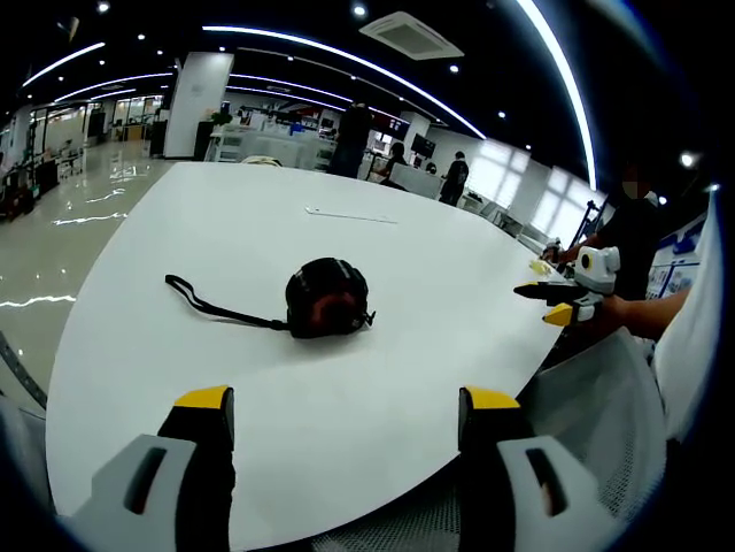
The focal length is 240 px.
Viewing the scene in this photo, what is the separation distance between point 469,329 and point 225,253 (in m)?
0.421

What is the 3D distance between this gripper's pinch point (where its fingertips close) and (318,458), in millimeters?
102

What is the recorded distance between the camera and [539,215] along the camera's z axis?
440.4cm

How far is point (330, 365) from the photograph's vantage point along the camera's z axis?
0.243 meters

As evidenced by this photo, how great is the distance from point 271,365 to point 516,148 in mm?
6976

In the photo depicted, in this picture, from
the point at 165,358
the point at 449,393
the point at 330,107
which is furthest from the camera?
the point at 330,107

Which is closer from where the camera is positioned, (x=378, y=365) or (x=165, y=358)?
(x=165, y=358)

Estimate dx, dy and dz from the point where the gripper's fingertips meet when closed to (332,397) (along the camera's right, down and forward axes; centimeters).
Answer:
(-2.7, 5.4, 9.6)

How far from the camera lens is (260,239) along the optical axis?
0.412 m

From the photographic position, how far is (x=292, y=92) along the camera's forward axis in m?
4.926

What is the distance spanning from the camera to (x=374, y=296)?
37.5 cm

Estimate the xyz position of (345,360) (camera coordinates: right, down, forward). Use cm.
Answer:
(-1.4, 8.9, 25.5)

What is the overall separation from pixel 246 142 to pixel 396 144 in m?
2.702

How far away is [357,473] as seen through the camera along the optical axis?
152 mm

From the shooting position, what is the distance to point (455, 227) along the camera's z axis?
1051 millimetres

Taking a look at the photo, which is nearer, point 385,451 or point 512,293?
point 385,451

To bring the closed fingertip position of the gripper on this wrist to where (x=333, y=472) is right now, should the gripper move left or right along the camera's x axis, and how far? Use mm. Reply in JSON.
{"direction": "left", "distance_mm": 23}

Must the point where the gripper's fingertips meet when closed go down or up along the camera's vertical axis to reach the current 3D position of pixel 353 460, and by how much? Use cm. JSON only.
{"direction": "down", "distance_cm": 9.3}

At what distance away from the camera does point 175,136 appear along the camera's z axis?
10.415ft

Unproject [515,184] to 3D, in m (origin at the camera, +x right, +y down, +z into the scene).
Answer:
(4.002, -2.405, 4.851)

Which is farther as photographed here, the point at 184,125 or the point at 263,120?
the point at 263,120

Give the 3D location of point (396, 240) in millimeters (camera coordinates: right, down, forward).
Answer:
(101, -99, 612)

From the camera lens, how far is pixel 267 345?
0.237 meters

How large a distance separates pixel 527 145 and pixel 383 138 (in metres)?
4.070

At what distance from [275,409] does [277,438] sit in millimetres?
28

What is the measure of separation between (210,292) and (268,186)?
0.543 meters

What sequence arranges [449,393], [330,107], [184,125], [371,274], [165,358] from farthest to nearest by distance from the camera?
[330,107] > [184,125] > [371,274] > [449,393] > [165,358]
